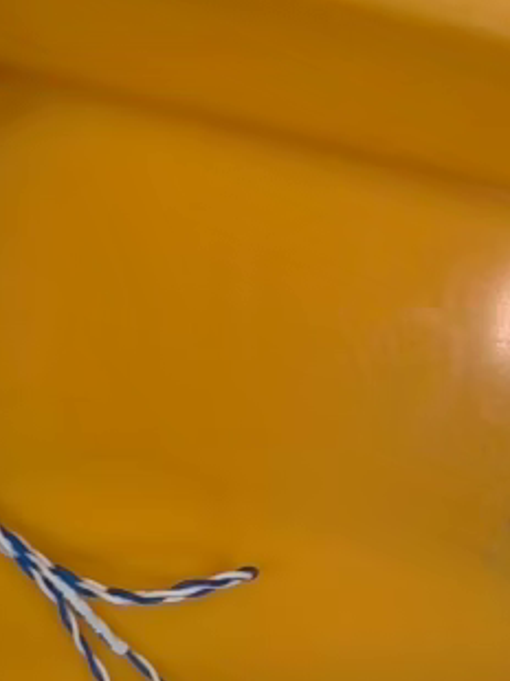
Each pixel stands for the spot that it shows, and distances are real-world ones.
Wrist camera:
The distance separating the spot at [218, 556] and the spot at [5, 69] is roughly 10 centimetres.
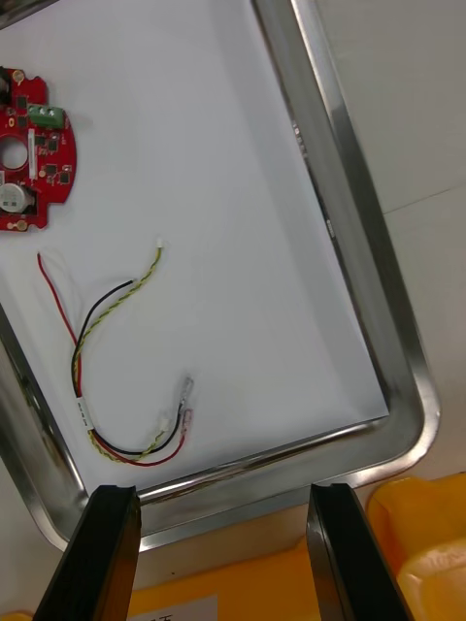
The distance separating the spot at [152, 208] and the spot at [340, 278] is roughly 12 centimetres.
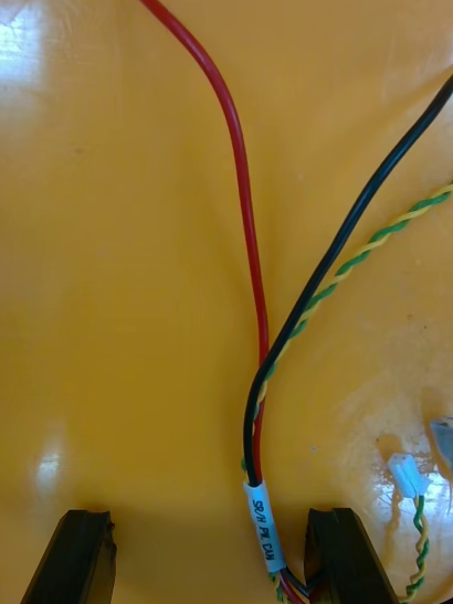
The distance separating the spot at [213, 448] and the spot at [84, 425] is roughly 3 centimetres.
